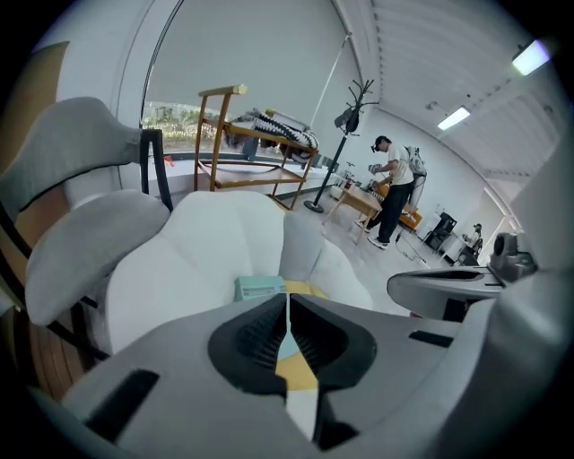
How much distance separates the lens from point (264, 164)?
94.4 cm

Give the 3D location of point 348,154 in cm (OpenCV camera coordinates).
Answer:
(161.2, -201.6, 312.3)

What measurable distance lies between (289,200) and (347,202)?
2.531ft

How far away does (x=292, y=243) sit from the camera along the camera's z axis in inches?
23.33

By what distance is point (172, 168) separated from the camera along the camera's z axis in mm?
608

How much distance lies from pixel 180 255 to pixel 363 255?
1.496 metres

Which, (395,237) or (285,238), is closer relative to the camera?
(285,238)

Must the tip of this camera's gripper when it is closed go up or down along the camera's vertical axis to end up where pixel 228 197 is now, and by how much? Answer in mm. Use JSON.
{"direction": "up", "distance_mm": 163}

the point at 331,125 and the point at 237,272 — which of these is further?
the point at 331,125

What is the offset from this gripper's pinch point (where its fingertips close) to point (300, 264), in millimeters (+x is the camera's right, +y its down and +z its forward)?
(50, 94, 488)

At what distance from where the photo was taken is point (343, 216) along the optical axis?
6.461 feet

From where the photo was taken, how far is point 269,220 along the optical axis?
0.528 meters

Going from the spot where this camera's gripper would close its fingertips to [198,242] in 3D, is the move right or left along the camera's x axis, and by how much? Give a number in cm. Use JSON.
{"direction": "left", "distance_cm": 22.5}

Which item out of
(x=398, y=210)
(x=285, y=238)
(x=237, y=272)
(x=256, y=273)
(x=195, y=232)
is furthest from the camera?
(x=398, y=210)

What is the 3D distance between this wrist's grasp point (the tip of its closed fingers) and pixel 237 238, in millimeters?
347

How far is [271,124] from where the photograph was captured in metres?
0.533

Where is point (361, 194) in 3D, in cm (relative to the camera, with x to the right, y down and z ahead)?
(86.6, -43.1, 143.1)

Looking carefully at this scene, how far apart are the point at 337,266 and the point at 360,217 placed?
1719 mm

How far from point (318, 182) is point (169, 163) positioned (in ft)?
7.554

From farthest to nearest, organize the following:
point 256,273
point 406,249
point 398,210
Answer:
point 406,249 → point 398,210 → point 256,273

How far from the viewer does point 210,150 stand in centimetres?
90.8

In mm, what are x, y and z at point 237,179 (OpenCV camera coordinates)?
(-224, -232, 571)

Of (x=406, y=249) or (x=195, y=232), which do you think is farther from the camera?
(x=406, y=249)

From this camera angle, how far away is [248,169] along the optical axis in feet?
2.535

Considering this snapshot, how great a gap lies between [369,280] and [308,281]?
778 millimetres

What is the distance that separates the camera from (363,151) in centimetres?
324.1

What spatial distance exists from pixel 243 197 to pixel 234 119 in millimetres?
505
